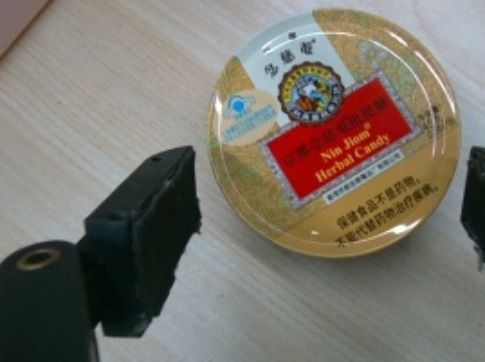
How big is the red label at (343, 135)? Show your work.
True span: about 3.6 cm
Edges: (282, 172), (395, 105)
Span in pixels = sqrt((395 - 282)^2 + (172 - 105)^2) = 131 px
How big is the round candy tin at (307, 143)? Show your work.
True span: about 6.8 cm
Edges: (219, 179), (449, 88)
Span in pixels = sqrt((449 - 219)^2 + (179 - 88)^2) = 247 px
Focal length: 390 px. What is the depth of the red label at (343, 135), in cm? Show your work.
Depth = focal length * true span / span in pixels = 390 * 3.6 / 131 = 10.7 cm
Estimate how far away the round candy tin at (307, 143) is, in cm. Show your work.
Depth = focal length * true span / span in pixels = 390 * 6.8 / 247 = 10.7 cm
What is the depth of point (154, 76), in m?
0.136
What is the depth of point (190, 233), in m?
0.090
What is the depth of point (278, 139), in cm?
10.8
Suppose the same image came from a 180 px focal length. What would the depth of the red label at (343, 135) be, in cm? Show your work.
Depth = focal length * true span / span in pixels = 180 * 3.6 / 131 = 4.9 cm
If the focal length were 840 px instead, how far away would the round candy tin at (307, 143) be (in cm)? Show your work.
Depth = focal length * true span / span in pixels = 840 * 6.8 / 247 = 23.1 cm
